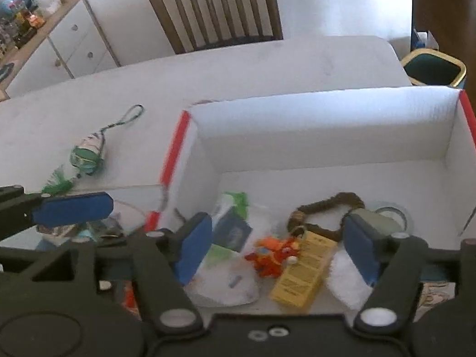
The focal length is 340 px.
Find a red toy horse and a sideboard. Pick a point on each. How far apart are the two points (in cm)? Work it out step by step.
Red toy horse: pixel (273, 252), depth ≈ 30.2 cm
Sideboard: pixel (54, 40), depth ≈ 98.6 cm
Offset in the image plane ≈ 92.0 cm
Depth offset = 98.6 − 30.2 = 68.4 cm
Distance = √(offset in the image plane² + depth offset²) = √(92.0² + 68.4²) = 114.6 cm
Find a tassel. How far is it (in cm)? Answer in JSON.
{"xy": [89, 156], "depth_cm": 44.3}
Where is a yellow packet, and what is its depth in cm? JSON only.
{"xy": [303, 268], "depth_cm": 29.0}
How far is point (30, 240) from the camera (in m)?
0.405
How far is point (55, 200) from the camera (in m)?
0.183
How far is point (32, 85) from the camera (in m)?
0.874
